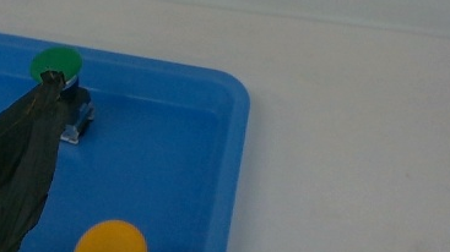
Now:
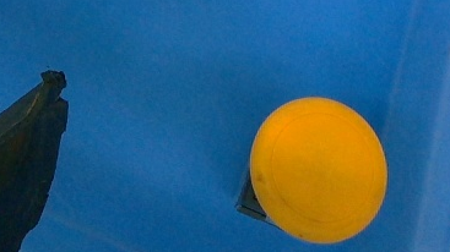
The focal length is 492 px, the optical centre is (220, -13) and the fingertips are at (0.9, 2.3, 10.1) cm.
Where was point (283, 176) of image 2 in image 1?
out of view
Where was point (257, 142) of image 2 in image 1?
[76, 247]
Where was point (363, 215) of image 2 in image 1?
out of view
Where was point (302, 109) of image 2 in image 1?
[102, 224]
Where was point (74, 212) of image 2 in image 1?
out of view
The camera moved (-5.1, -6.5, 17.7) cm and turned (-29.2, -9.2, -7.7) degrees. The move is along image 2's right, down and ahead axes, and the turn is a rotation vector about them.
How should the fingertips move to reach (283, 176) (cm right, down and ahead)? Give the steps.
Same point in image 1: out of view, so can't triangulate
Estimated depth ~ 14.0 cm
Right of the camera = (x - centre x) * depth / focal length = (283 - 220) * 14.0 / 492 = 1.8 cm
Down from the camera = (y - centre y) * depth / focal length = (176 - (-13)) * 14.0 / 492 = 5.4 cm
From the fingertips = (right, down, depth) - fingertips = (1.8, 5.4, 14.0) - (0.9, 2.3, 10.1) = (0.9, 3.1, 3.9) cm
Would closing now pinch that exact spot? no
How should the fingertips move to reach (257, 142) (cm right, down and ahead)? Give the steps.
Same point in image 1: (76, 247)
Lens distortion: small
With the camera's turn undone = (76, 247) rotated by (29.2, 9.2, 7.7) degrees = (158, -41)
Shift in y = -41 - 142 = -183 px
Pixels from centre = -41 - (-13) = -28 px
Depth = (focal length * move down - pixels from centre * move ahead) / shift = (492 * (-6.5) - (-28) * 17.7) / (-183) = (-3198 - (-495.6)) / (-183) = -2702.4 / (-183) = 14.8 cm
Right of the camera = (x - centre x) * depth / focal length = (257 - 220) * 14.8 / 492 = 1.1 cm
Down from the camera = (y - centre y) * depth / focal length = (142 - (-13)) * 14.8 / 492 = 4.7 cm
From the fingertips = (right, down, depth) - fingertips = (1.1, 4.7, 14.8) - (0.9, 2.3, 10.1) = (0.2, 2.4, 4.7) cm
Would closing now pinch that exact spot? no
